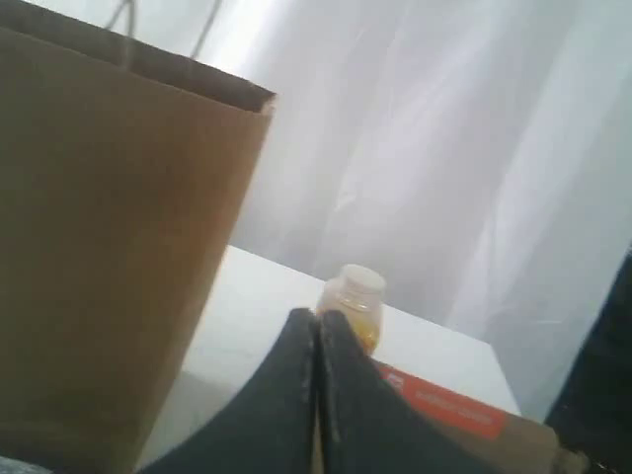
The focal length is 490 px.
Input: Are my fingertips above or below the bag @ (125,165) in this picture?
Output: In the picture, the fingertips are below the bag @ (125,165).
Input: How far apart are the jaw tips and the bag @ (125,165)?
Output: 14.6 cm, roughly.
